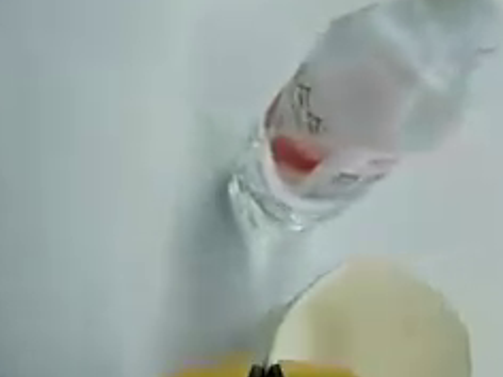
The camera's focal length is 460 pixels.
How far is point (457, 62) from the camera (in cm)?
13.5
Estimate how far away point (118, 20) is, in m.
0.27
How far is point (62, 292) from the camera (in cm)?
19.1
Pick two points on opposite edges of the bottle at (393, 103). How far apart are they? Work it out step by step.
Actual size ~ 5.9 cm
Edges: (315, 43), (440, 140)
Apparent size = sqrt((440 - 315)**2 + (140 - 43)**2) = 158 px
